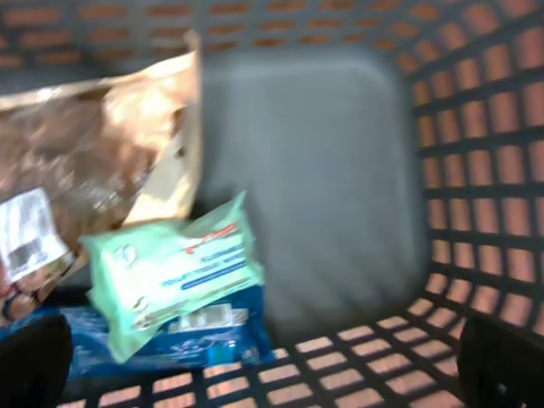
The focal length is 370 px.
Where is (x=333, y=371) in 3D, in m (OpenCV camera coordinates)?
(0.041, 0.113, 0.248)

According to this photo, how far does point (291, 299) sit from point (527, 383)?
24.6cm

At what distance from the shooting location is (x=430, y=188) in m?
0.321

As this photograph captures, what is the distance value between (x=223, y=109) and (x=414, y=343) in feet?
0.751

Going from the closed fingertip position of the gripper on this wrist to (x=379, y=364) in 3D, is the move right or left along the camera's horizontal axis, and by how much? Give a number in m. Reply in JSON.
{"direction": "right", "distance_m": 0.076}

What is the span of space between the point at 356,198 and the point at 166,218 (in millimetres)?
165

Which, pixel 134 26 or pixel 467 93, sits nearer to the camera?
pixel 134 26

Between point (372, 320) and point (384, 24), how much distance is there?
235 mm

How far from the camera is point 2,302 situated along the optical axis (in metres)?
0.211

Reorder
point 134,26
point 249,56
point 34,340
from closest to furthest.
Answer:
point 34,340
point 134,26
point 249,56

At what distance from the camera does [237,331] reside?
263 mm

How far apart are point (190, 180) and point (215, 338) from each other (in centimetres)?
11.2

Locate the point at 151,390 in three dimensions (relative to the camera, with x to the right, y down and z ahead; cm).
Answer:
(-8.3, 12.8, 24.7)

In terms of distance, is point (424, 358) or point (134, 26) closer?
point (134, 26)

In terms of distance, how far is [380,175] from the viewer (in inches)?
12.98

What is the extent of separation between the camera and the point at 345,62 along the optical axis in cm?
31.9

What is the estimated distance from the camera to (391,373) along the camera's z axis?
0.785 ft

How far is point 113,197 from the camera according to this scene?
0.244 meters

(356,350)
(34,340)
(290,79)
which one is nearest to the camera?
(34,340)

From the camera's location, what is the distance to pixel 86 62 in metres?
0.248

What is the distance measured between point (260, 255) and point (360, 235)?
0.092 metres

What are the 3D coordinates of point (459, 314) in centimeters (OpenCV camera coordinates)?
(14.4, 8.5, 28.6)

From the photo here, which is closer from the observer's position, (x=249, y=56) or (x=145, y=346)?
(x=145, y=346)

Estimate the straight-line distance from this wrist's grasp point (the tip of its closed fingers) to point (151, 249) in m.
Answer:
0.153

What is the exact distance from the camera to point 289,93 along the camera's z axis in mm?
309

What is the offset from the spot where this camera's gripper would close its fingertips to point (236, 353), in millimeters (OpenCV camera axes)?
(-22, 72, 165)

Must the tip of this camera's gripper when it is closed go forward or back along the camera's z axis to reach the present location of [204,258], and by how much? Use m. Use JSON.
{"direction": "forward", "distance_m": 0.145}
